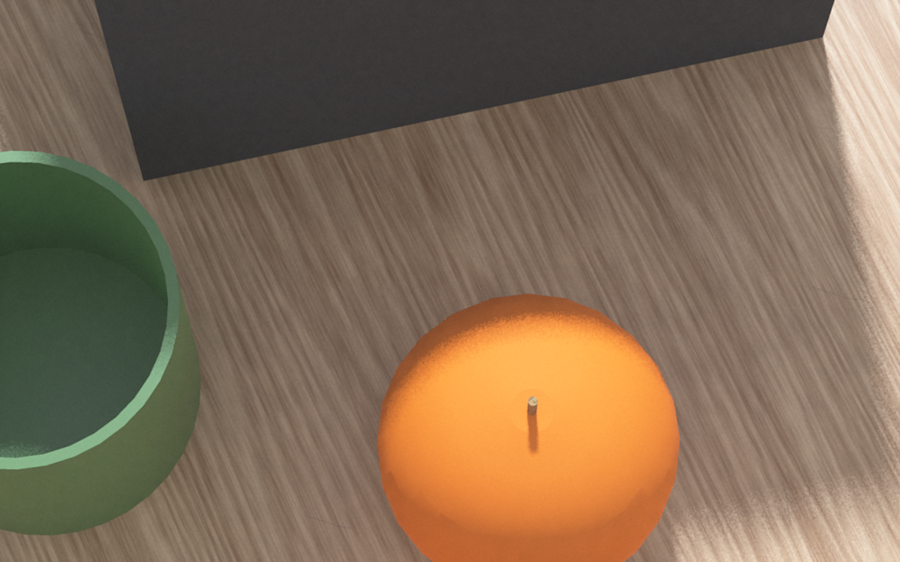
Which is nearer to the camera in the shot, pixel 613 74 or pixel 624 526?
pixel 624 526

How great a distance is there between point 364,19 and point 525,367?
100 mm

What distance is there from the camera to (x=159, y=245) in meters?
0.859

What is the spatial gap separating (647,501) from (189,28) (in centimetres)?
17.1

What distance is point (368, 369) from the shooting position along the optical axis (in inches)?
36.77

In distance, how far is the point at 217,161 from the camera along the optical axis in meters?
0.947

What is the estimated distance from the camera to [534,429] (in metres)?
0.853

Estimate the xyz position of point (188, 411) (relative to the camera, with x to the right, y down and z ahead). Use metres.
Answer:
(-0.071, 0.036, 0.910)

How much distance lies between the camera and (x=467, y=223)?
3.104ft

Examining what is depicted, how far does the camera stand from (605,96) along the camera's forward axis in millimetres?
957

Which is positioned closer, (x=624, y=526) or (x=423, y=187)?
(x=624, y=526)

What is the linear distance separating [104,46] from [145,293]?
7.7 cm

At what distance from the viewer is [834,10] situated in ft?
3.165

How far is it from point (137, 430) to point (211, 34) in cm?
10.4

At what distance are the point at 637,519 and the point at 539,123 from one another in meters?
0.140

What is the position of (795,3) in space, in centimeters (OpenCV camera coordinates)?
(9.6, -7.7, 92.9)

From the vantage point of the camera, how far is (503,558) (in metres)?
0.862

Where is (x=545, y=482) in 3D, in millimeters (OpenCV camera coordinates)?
(25, 52, 852)

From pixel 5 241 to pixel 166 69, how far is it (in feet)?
0.293

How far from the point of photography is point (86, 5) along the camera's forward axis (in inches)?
37.95
